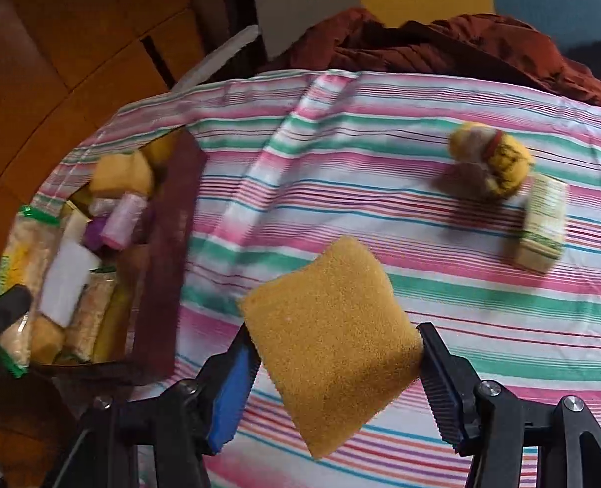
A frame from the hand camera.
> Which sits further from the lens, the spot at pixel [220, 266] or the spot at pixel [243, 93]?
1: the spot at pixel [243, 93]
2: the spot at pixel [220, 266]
1: the spot at pixel [243, 93]
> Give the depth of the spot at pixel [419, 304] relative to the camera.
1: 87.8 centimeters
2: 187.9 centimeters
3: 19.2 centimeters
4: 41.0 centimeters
3: 19.2 centimeters
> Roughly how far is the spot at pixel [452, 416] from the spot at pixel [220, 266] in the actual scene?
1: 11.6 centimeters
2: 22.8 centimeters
2: 22.8 centimeters
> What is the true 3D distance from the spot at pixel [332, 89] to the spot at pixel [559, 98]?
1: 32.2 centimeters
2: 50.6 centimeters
1: 32.2 centimeters
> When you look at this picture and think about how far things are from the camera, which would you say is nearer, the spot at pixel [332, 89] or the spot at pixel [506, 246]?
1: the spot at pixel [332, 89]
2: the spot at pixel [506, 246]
2: the spot at pixel [506, 246]
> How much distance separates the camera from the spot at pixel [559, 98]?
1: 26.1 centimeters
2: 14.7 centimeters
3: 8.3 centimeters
1: 26.1 centimeters
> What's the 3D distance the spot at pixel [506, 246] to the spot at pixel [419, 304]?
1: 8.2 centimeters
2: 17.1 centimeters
1: 8.2 centimeters
